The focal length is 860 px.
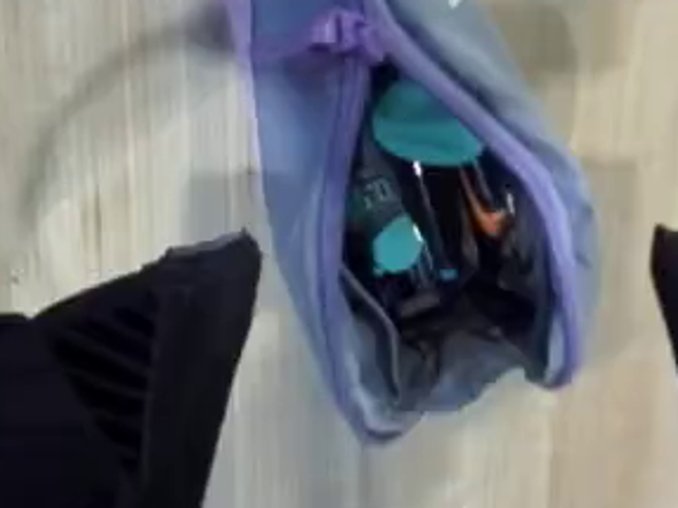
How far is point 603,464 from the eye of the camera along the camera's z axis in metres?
0.404

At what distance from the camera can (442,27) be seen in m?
0.254

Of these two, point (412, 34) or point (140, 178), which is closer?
point (412, 34)

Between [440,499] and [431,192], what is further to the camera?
[440,499]

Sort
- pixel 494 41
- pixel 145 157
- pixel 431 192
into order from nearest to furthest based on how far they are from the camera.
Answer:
pixel 494 41
pixel 431 192
pixel 145 157

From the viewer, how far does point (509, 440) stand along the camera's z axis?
0.402 meters

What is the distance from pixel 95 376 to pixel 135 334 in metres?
0.012

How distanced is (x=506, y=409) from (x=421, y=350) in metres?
0.077

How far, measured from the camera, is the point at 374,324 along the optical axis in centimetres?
33.5

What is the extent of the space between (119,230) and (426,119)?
143 millimetres

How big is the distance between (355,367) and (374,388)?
2.0 centimetres

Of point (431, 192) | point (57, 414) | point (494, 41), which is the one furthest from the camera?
point (431, 192)

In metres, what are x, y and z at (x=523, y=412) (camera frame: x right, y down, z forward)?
(0.085, 0.073, 0.396)

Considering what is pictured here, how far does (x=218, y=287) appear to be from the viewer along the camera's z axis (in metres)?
0.168

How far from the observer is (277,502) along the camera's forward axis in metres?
0.415

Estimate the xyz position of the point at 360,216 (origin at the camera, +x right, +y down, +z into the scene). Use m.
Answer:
(0.008, -0.014, 0.328)

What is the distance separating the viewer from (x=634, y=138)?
1.146ft

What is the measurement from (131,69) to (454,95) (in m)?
0.153

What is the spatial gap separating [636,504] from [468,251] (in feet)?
0.561

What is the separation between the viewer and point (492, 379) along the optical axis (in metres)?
0.327

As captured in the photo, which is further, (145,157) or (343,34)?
(145,157)

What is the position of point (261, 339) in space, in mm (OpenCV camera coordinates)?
(-33, 37, 387)

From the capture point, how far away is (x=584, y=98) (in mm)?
344
